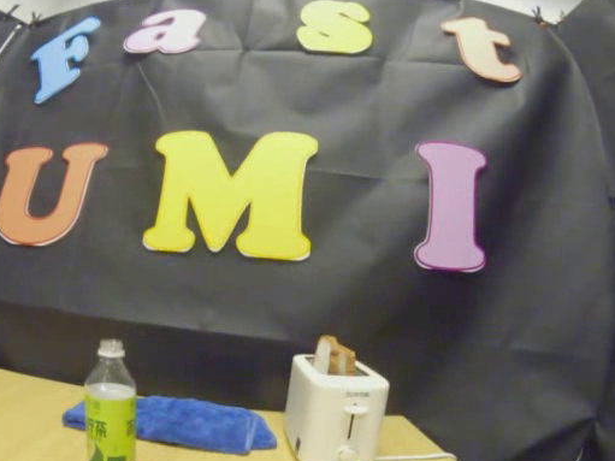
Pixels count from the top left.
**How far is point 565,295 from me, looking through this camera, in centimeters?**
approx. 68.7 centimeters

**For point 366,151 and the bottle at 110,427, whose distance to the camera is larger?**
point 366,151

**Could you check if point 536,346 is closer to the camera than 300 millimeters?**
nope

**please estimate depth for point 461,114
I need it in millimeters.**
approx. 815 millimeters

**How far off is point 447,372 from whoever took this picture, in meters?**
approx. 0.714 meters

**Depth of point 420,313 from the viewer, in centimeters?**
approx. 74.1 centimeters

